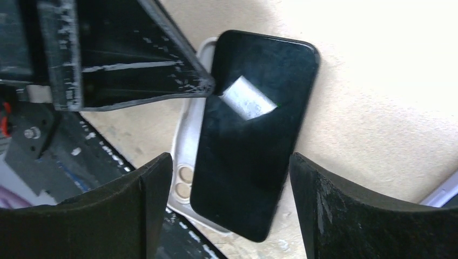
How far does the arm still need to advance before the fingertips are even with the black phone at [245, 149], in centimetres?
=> In the pointing direction, the distance still to close between the jaws and the black phone at [245, 149] is 1.3 cm.
